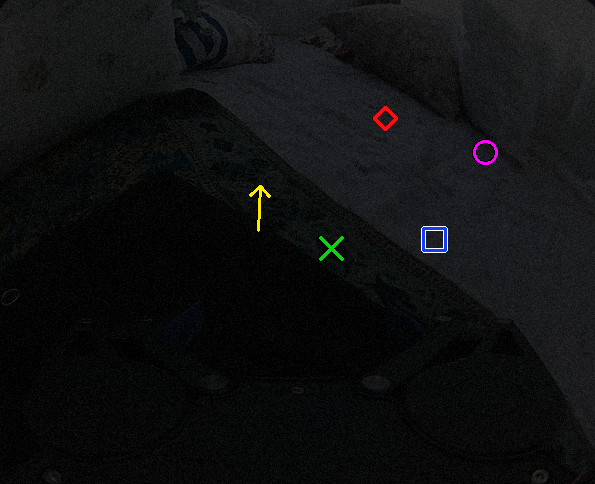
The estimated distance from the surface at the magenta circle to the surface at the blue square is 320 mm.
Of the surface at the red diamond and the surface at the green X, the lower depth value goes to the surface at the green X.
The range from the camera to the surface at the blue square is 221 mm.
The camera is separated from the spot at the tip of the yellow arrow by 231 mm.
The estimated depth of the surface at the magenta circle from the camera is 401 mm.
